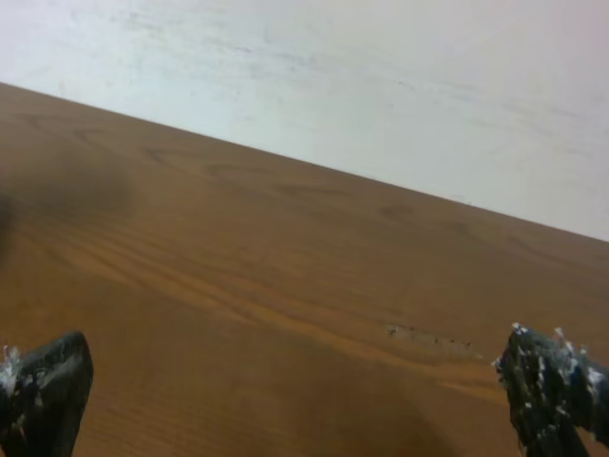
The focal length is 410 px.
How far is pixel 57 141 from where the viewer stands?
0.53 metres

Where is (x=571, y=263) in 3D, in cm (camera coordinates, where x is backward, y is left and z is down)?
(-51.0, -32.4, 4.2)

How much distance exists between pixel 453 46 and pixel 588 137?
203 mm

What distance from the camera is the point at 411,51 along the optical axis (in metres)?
0.51

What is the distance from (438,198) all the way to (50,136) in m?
0.54

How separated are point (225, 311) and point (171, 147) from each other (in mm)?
324

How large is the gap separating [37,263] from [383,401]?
0.30 metres

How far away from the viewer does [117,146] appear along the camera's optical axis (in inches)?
21.54

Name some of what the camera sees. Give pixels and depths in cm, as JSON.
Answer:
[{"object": "white wall", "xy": [393, 76], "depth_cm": 52.8}]

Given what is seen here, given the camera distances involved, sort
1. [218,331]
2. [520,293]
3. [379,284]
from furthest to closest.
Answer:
[520,293] > [379,284] > [218,331]

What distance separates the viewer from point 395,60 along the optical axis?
1.703ft

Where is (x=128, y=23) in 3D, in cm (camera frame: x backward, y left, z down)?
(-56.9, 24.9, -29.1)

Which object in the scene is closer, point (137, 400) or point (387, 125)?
point (137, 400)

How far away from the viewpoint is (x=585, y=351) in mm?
379

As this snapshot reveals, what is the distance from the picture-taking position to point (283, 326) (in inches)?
13.16

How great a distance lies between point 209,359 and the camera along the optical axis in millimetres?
293

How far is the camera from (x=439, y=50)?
1.655 feet
